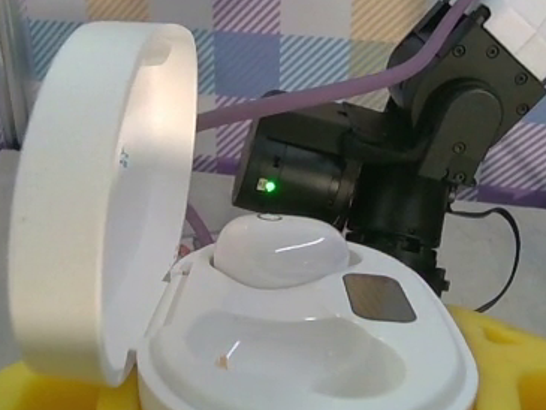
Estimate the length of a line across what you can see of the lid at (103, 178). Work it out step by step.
Actual size ~ 3.7 cm
Edge pixels: (67, 374), (132, 23)
Size in the image = sqrt((132 - 67)**2 + (374 - 23)**2) = 357 px
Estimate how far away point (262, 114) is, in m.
0.308
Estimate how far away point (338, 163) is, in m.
0.328
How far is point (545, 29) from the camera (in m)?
0.294
